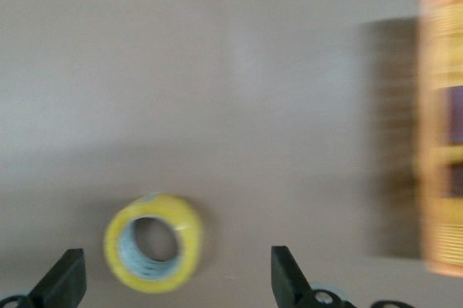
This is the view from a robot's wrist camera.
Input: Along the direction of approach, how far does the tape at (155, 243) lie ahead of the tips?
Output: Approx. 9.8 inches.
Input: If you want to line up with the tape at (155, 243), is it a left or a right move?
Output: Left.
